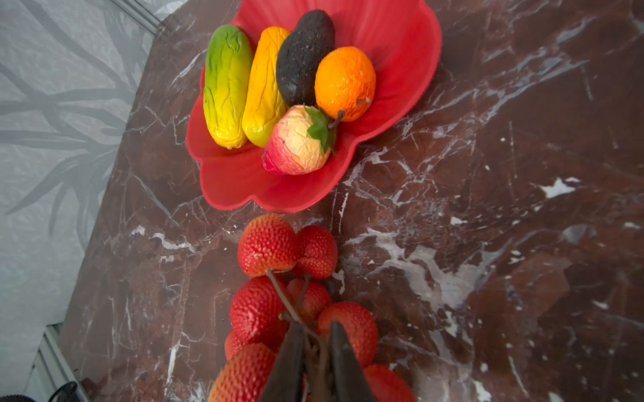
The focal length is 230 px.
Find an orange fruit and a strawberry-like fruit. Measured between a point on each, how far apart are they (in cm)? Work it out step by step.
Orange fruit: at (345, 77), depth ≈ 15.9 cm
Strawberry-like fruit: at (269, 250), depth ≈ 13.9 cm
Offset in the image plane ≈ 12.0 cm
Depth offset = 15.9 − 13.9 = 2.0 cm
Total distance = √(offset in the image plane² + depth offset²) = √(12.0² + 2.0²) = 12.2 cm
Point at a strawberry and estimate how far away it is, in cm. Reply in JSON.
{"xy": [318, 247], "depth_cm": 15.5}
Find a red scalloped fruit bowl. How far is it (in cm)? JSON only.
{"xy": [392, 28], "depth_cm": 17.9}
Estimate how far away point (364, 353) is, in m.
0.13
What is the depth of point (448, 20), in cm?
17.8
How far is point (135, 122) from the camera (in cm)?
49.8
